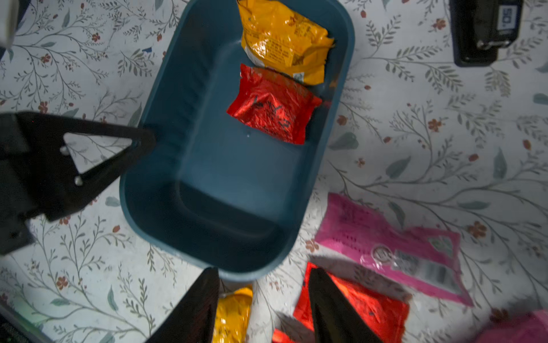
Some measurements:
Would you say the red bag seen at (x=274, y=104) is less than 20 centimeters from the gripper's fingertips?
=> yes
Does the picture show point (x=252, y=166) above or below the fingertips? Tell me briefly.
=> In the picture, point (x=252, y=166) is above the fingertips.
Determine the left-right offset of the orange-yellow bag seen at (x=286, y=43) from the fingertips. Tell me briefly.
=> Something like 1.8 centimeters right.
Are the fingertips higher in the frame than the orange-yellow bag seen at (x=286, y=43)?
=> No.
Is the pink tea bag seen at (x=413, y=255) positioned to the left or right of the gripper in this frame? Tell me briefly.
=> Hmm, right.
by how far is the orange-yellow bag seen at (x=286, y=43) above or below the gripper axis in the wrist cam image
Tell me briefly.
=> Target offset 10.6 centimeters up.
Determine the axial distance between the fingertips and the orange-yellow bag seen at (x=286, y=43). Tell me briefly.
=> The orange-yellow bag seen at (x=286, y=43) is 15.8 centimeters ahead.
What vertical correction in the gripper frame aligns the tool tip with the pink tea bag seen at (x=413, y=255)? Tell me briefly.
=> The gripper should go 3.8 centimeters down.
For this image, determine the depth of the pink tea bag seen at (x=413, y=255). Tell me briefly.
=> Close to 15.2 centimeters.
